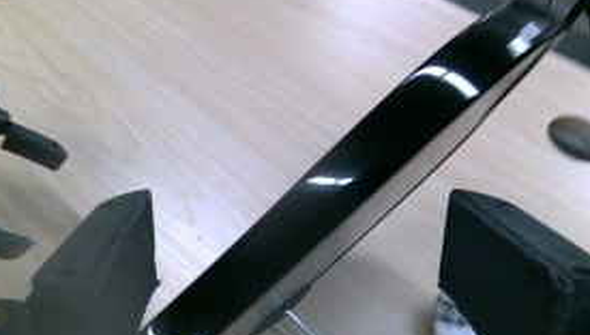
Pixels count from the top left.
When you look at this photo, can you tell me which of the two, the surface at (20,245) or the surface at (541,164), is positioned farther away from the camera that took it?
The surface at (541,164)
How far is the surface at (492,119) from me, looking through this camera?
0.418 m
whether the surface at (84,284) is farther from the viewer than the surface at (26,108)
No
